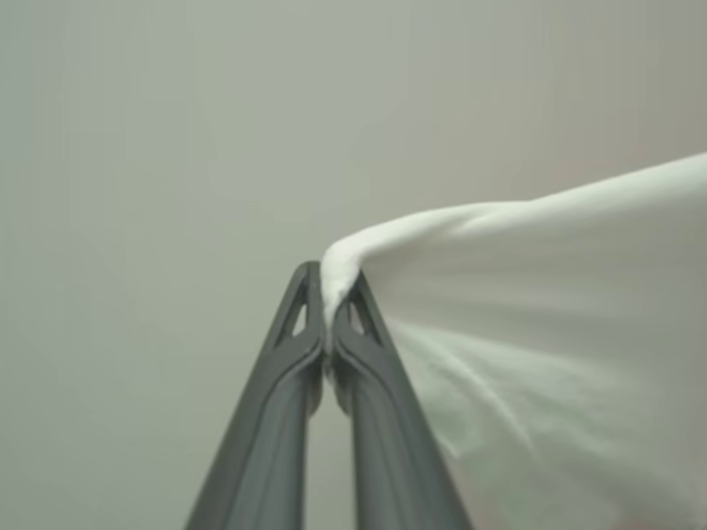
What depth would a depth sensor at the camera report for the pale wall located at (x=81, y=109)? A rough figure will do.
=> 327 mm.
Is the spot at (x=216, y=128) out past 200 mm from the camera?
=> Yes.
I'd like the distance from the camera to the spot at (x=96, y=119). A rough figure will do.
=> 330 mm.
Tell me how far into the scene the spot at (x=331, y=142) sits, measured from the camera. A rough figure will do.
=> 354 mm.
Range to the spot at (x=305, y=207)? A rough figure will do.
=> 358 mm.
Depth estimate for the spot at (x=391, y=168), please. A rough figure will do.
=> 360 mm.
